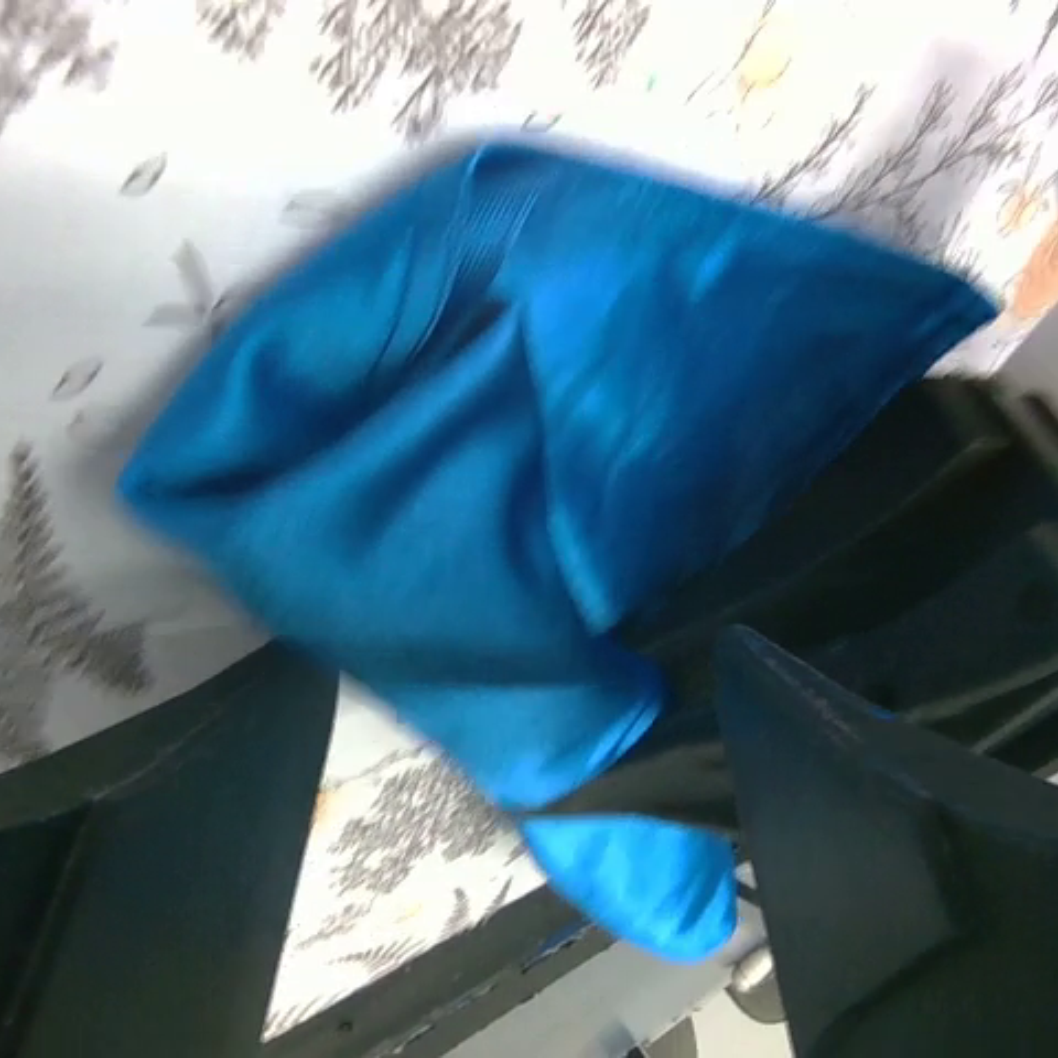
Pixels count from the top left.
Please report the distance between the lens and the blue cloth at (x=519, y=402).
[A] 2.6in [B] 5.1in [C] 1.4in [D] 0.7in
B
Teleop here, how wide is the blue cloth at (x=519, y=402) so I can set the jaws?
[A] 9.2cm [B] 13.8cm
A
